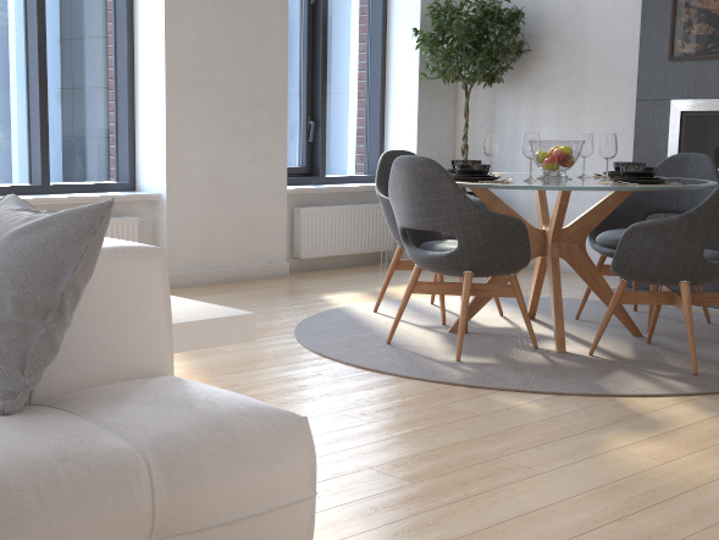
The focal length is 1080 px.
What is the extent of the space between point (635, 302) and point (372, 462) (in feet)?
6.66

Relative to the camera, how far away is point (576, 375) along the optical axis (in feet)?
14.8

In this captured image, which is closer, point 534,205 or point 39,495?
point 39,495

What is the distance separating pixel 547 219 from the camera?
5494 mm

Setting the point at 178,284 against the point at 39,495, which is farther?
the point at 178,284

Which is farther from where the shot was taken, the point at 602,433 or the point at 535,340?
the point at 535,340

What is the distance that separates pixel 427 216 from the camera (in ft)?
15.7

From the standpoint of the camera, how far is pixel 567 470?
326 centimetres

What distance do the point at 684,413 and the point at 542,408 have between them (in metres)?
0.50

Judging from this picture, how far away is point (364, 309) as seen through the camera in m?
6.07

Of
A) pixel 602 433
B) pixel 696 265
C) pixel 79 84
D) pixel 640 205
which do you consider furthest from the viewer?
pixel 79 84

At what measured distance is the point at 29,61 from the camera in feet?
21.1

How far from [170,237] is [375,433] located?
347 centimetres

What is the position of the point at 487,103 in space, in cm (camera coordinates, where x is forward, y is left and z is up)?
(835, -97, 126)

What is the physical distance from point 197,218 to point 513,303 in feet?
6.78

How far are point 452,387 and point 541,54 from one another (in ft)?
14.1

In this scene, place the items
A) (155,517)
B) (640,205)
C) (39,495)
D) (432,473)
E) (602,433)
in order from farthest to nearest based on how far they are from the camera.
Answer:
1. (640,205)
2. (602,433)
3. (432,473)
4. (155,517)
5. (39,495)

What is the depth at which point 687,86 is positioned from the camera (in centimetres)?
685

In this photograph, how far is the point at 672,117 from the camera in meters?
6.94

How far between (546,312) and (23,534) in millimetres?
4613

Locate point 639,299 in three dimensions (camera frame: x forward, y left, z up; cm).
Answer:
(488, -123, -13)

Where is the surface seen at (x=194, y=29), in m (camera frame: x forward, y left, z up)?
(6.74, 1.03, 1.49)

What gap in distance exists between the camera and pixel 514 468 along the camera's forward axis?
327 cm
